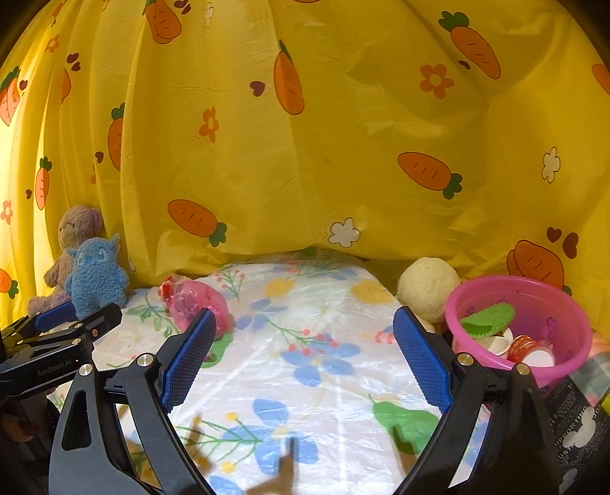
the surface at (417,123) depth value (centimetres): 42.4
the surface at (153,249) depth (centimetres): 46.5
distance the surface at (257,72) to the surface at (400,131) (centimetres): 32.3
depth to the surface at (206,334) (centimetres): 9.8
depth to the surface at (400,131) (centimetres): 44.2
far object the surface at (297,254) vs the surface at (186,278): surface at (297,254)
